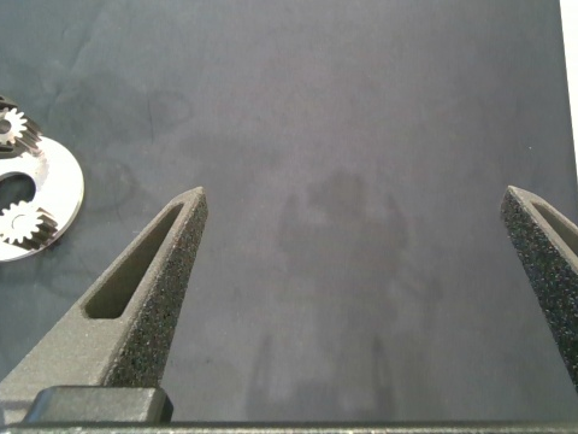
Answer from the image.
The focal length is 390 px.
proximity winner the point at (426, 383) vs the point at (370, 76): the point at (426, 383)
farther from lens, the point at (496, 191) or the point at (167, 242): the point at (496, 191)
camera-to-point at (68, 361) distance: 7.2 cm
depth to the point at (328, 127): 44.0 cm
est. distance the point at (30, 199) to the point at (328, 127): 32.1 cm
the point at (30, 199) camera depth: 42.1 cm
